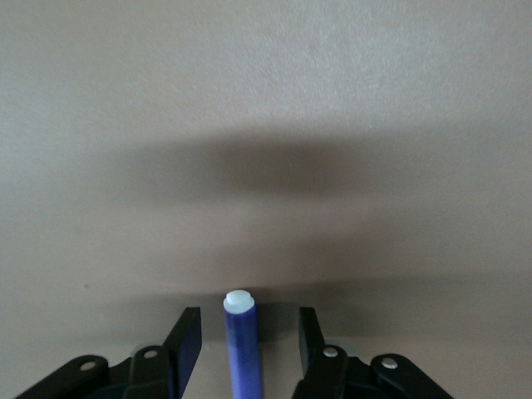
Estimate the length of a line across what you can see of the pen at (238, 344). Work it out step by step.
Actual span ≈ 1.5 cm
Edge pixels: (228, 346), (257, 343)
Span in the image = √((257 - 228)² + (346 - 343)²) = 29 px
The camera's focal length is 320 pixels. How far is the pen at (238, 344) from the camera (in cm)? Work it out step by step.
Distance = focal length × actual span / span in the image = 320 × 1.5 / 29 = 16.6 cm
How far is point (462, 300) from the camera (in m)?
0.149
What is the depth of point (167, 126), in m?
0.142
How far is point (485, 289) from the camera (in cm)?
14.6
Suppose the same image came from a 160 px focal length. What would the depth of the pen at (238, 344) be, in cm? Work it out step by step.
Distance = focal length × actual span / span in the image = 160 × 1.5 / 29 = 8.3 cm
